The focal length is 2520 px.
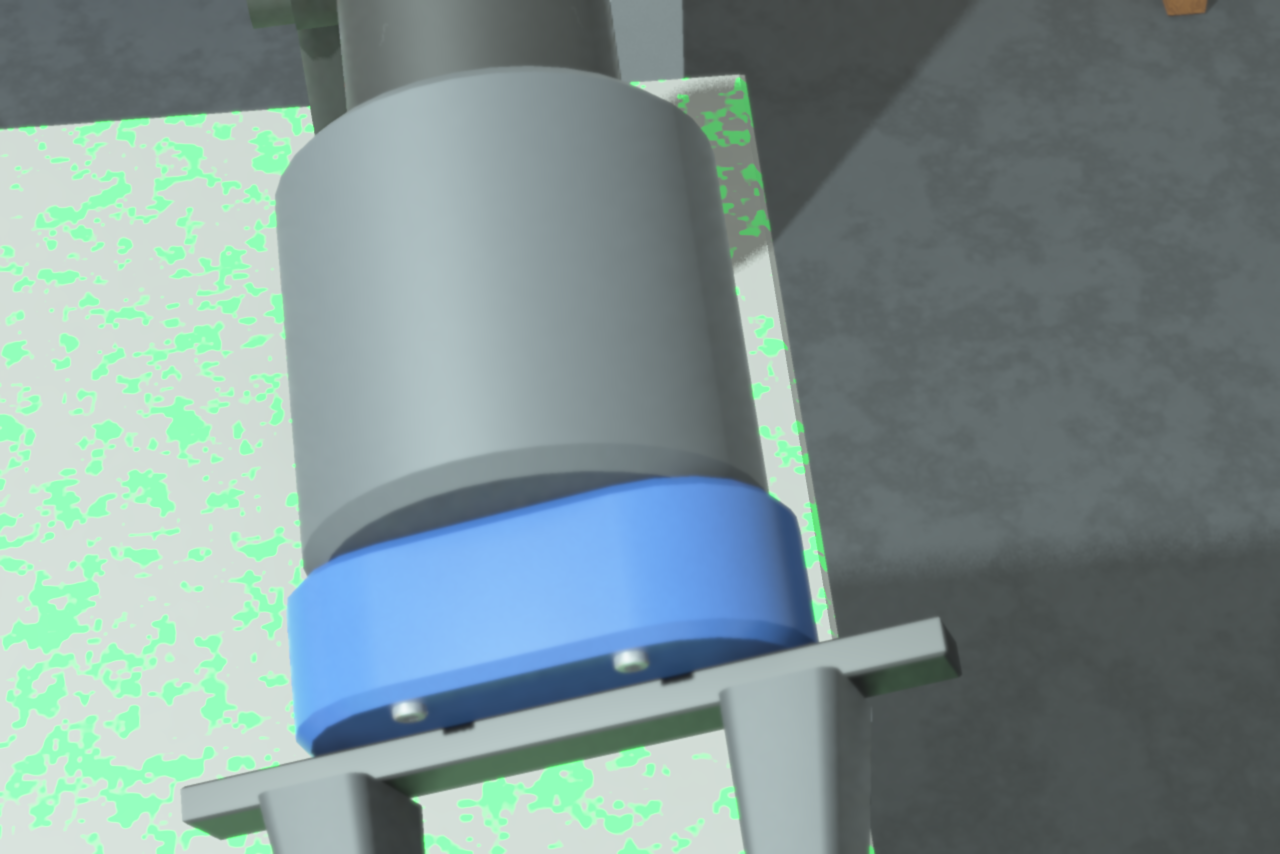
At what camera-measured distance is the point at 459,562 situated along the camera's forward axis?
36.4 cm

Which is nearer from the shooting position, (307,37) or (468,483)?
(468,483)

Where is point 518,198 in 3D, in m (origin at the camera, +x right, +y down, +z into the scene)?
(-0.018, -0.034, 0.371)

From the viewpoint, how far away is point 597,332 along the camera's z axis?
364mm

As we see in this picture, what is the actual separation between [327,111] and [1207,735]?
3.680 ft

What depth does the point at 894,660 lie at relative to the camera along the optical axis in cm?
35.6

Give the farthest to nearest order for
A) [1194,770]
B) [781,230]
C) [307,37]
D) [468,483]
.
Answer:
1. [781,230]
2. [1194,770]
3. [307,37]
4. [468,483]

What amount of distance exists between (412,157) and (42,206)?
1.423ft

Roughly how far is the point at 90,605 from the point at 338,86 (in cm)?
16.2

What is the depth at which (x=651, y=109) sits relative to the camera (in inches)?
15.32

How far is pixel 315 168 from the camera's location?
1.272ft

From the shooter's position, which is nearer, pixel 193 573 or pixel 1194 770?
pixel 193 573

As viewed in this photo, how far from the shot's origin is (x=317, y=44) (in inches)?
24.00

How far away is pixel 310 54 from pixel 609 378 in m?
0.279

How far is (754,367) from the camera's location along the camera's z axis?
2.385 ft

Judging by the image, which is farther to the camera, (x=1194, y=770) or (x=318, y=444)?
(x=1194, y=770)

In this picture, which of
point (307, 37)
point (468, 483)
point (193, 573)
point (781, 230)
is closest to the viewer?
point (468, 483)

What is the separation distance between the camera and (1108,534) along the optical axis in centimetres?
173.3

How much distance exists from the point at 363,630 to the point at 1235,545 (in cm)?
143.0

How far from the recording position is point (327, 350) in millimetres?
376

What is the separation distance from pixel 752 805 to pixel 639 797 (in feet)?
0.929

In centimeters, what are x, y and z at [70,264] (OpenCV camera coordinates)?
(-17.3, -4.9, 76.4)

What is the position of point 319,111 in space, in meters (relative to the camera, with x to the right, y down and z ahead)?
(-0.080, -0.079, 0.630)
